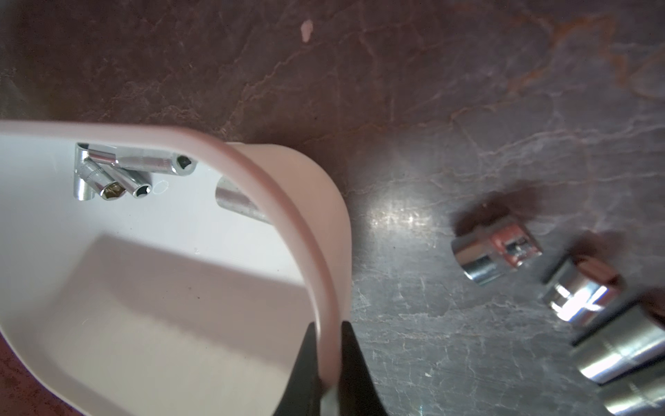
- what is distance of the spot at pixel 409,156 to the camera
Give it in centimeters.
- 11.5 centimeters from the camera.
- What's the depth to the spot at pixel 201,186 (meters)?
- The spot at pixel 201,186 sits about 0.151 meters away.
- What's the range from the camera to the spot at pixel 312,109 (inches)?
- Estimated at 4.6 inches.
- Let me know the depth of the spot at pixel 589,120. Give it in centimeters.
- Depth: 8.9 centimeters.
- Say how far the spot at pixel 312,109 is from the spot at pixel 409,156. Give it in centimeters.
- Just about 5.3 centimeters.
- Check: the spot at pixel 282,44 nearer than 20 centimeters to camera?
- Yep.
